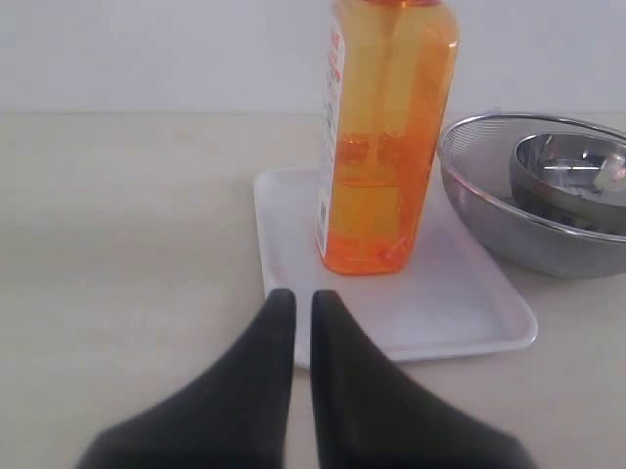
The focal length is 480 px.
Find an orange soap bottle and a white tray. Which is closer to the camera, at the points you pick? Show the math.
Orange soap bottle: pixel (386, 147), depth ≈ 33.0 cm
White tray: pixel (460, 304), depth ≈ 37.7 cm
Comparison: 33.0 < 37.7
Closer: orange soap bottle
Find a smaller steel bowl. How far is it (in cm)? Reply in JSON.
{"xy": [567, 176], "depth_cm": 47.2}
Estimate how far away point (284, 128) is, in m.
0.647
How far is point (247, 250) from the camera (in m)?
0.424
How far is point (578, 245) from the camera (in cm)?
34.3
